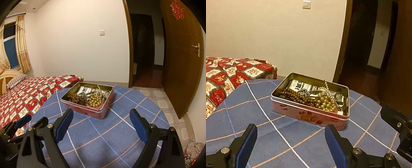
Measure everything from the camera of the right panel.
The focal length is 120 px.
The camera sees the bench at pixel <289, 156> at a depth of 0.205 metres.
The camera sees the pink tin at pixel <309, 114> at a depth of 0.283 metres.
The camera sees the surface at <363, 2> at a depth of 2.302 metres.
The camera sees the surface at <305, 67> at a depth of 1.534 metres.
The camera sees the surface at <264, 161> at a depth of 0.182 metres.
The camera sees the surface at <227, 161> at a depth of 0.054 metres.
